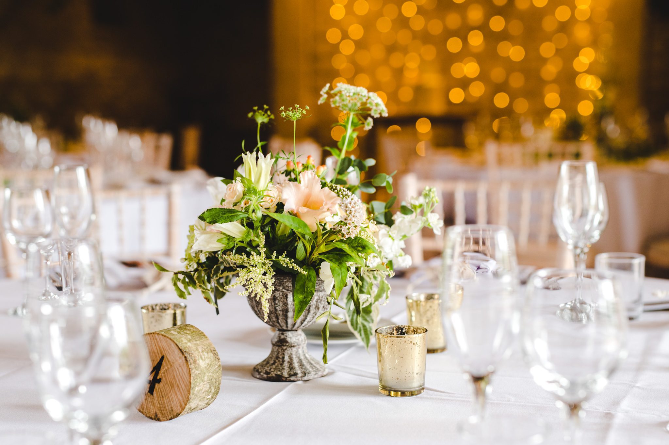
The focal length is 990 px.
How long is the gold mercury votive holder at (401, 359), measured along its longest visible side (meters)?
0.070 meters
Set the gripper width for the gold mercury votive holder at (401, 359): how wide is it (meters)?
0.047 meters
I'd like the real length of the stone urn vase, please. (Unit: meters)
0.109 meters
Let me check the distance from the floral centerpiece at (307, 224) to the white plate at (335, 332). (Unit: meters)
0.237 meters
